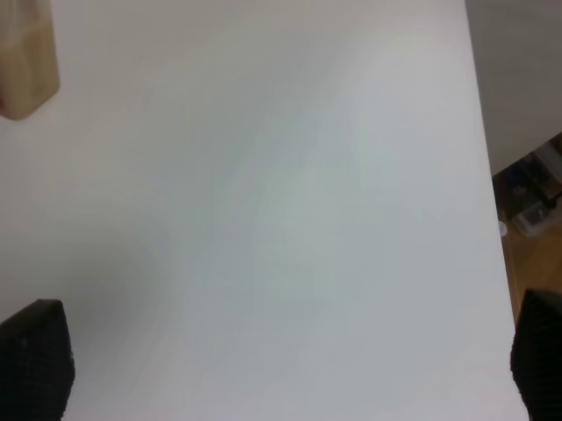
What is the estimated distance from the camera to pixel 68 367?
11.7 centimetres

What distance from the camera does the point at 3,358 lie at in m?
0.092

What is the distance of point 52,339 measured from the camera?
0.109 meters

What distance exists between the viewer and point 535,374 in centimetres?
11.4

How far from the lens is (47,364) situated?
0.107 meters

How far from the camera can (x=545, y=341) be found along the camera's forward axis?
0.109 meters

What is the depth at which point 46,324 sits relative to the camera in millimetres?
107

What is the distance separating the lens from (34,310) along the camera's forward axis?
4.30 inches
